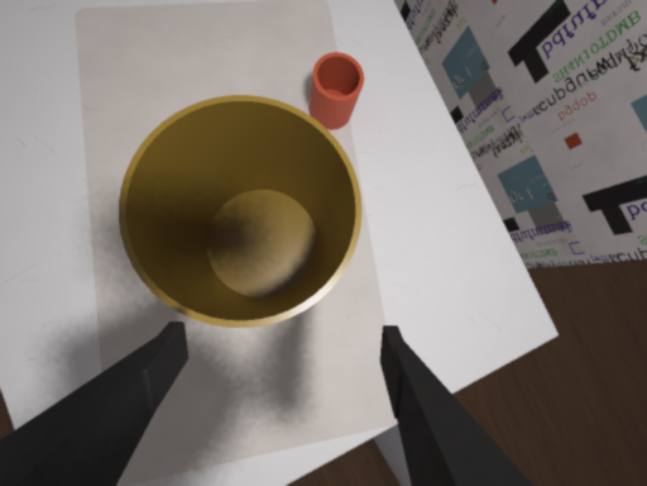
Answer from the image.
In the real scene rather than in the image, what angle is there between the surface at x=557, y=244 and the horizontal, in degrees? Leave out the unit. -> 90
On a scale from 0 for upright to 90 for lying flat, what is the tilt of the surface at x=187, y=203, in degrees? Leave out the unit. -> 4
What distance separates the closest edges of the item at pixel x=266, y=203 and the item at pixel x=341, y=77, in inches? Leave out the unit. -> 3
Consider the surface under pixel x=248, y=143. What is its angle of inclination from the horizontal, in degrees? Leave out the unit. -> 88
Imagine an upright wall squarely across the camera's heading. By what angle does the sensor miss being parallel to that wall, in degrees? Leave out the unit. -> 80
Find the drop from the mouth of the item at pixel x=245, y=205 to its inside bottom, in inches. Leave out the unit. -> 6
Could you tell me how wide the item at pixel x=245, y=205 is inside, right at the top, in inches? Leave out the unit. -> 5
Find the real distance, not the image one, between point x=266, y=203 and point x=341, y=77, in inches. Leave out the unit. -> 6
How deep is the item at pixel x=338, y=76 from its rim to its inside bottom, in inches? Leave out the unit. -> 2
